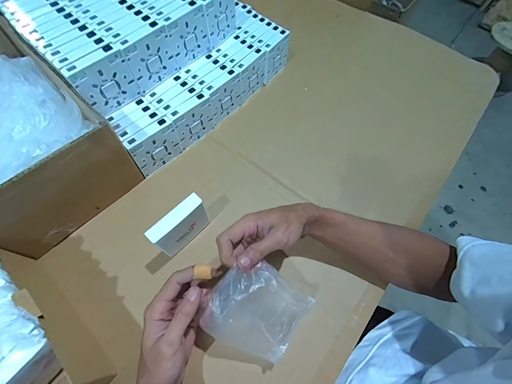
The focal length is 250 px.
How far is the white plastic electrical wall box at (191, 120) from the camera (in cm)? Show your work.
Endpoints: (208, 97), (182, 150)
Real size ≈ 11.3 cm
Apparent size = √((208 - 182)² + (150 - 97)²) = 59 px
Distance from the camera = focal length · real size / apparent size = 250 · 11.3 / 59 = 47.9 cm
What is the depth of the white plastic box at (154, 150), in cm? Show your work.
Endpoints: (133, 158), (177, 130)
Real size ≈ 9.4 cm
Apparent size = √((177 - 133)² + (158 - 130)²) = 52 px
Distance from the camera = focal length · real size / apparent size = 250 · 9.4 / 52 = 45.2 cm
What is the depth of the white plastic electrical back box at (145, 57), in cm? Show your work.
Endpoints: (144, 25), (172, 72)
Real size ≈ 9.5 cm
Apparent size = √((172 - 144)² + (72 - 25)²) = 55 px
Distance from the camera = focal length · real size / apparent size = 250 · 9.5 / 55 = 43.2 cm
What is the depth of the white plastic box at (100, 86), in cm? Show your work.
Endpoints: (92, 53), (122, 105)
Real size ≈ 9.7 cm
Apparent size = √((122 - 92)² + (105 - 53)²) = 60 px
Distance from the camera = focal length · real size / apparent size = 250 · 9.7 / 60 = 40.4 cm
